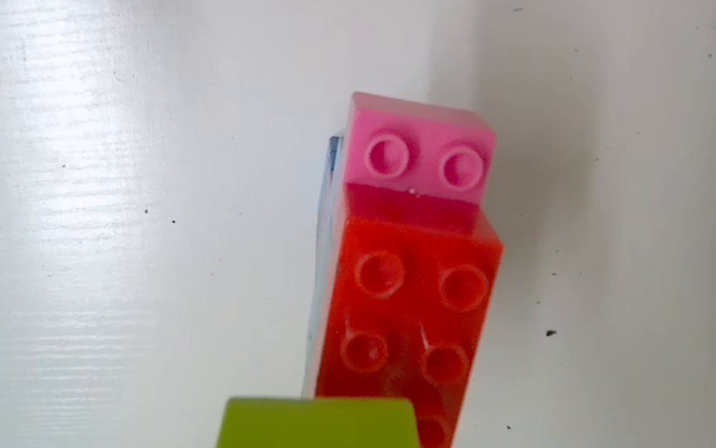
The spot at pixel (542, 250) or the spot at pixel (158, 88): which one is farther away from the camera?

The spot at pixel (542, 250).

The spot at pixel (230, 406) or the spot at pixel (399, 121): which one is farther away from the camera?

The spot at pixel (399, 121).

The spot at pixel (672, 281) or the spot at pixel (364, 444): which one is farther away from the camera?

The spot at pixel (672, 281).

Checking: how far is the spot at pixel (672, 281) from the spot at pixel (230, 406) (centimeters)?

22.5 cm.

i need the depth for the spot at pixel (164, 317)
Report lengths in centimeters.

24.7 cm.

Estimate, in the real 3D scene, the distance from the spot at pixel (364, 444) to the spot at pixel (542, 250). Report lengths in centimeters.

17.8 cm.

